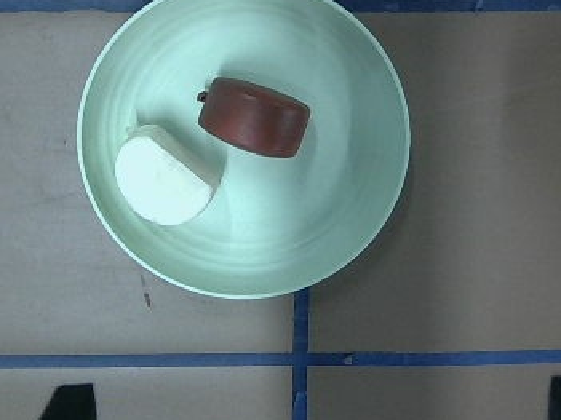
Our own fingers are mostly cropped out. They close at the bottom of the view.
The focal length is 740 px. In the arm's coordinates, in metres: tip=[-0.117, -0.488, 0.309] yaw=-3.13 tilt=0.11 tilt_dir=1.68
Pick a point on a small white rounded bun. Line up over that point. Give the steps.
Small white rounded bun: pixel (168, 186)
Going straight down, the gripper lands at: (276, 136)
Gap right in the picture ≈ -0.063 m
Gap up in the picture ≈ -0.030 m
Picture right, in the arm's axes = (cos(yaw), sin(yaw)) = (cos(-3.13), sin(-3.13)) = (-1.000, -0.012)
Picture up, in the arm's axes = (-sin(yaw), cos(yaw)) = (0.012, -1.000)
Move = gap right · picture right + gap up · picture up = -0.063 · (-1.000, -0.012) + (-0.030) · (0.012, -1.000) = (0.063, 0.031) m
Target = tip + move = (-0.117, -0.488) + (0.063, 0.031) = (-0.054, -0.457) m
Distance to move = √(0.063² + 0.031²) = 0.070 m
Lined up to begin with (within 0.02 m)? 0.070 ≥ 0.02, so no
